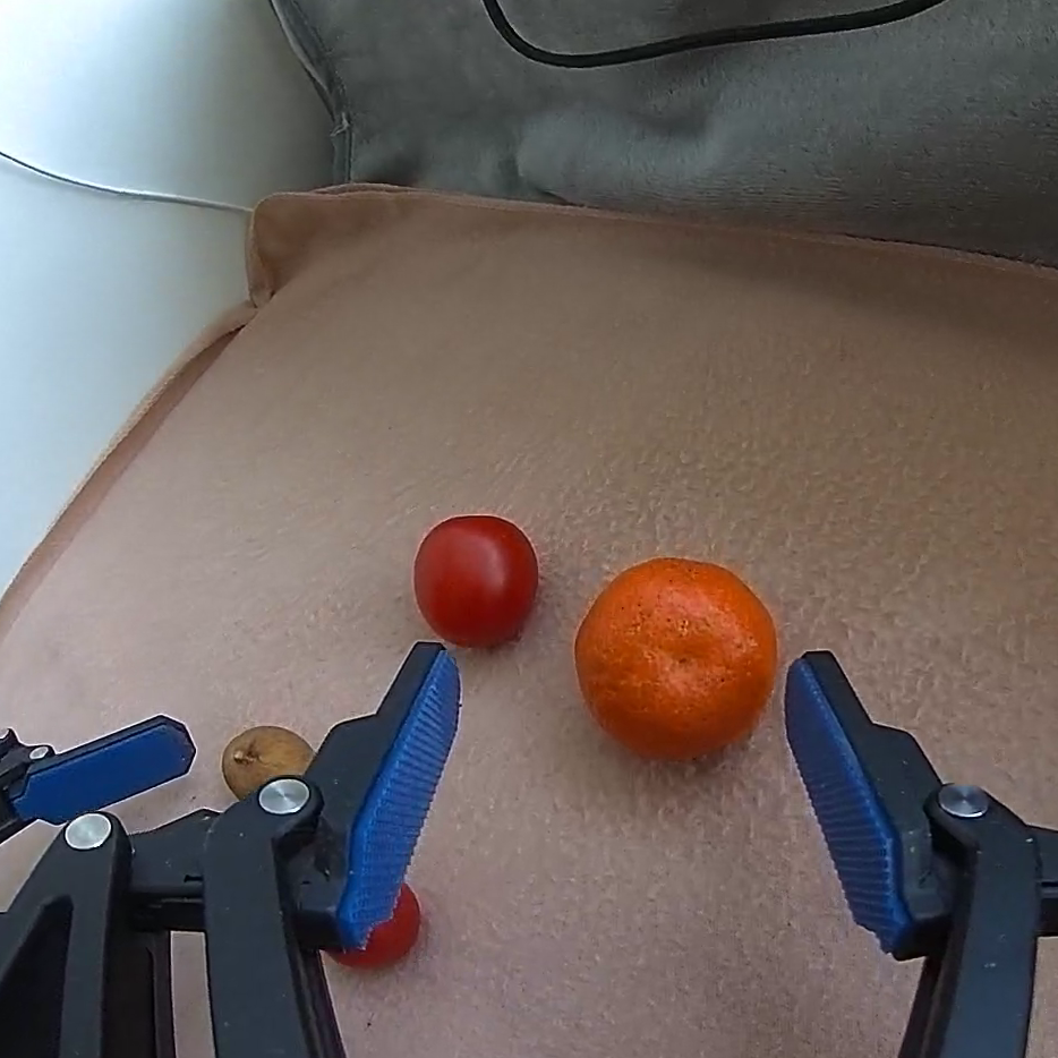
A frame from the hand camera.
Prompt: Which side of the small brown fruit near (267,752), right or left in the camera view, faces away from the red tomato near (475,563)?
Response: Left

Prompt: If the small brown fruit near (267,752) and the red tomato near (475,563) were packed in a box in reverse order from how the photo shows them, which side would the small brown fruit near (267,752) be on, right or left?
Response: Right

